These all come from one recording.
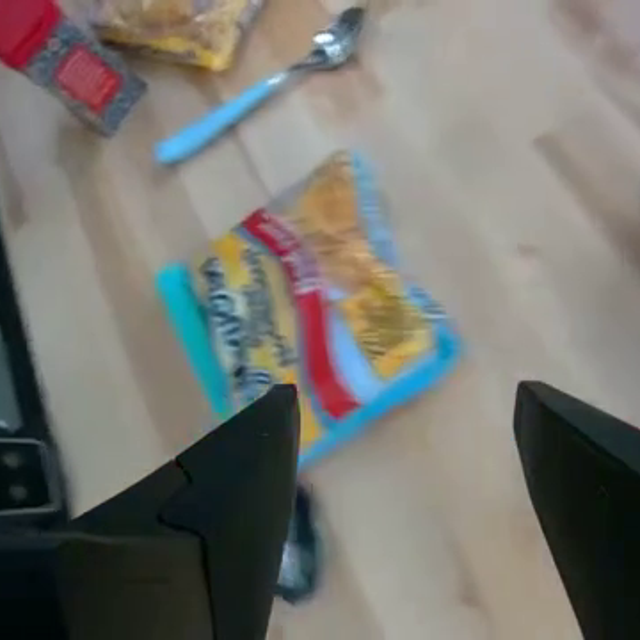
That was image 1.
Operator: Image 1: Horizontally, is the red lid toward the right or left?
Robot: Left
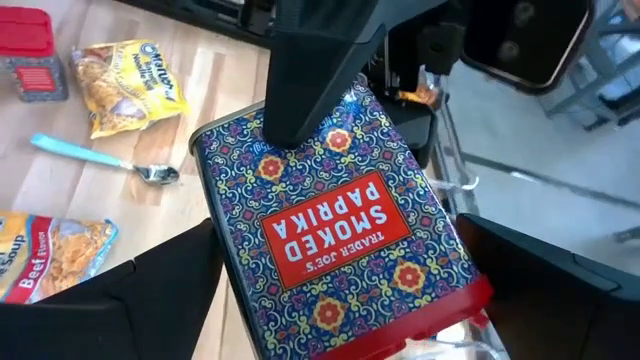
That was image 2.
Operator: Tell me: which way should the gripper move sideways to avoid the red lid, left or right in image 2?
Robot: Right
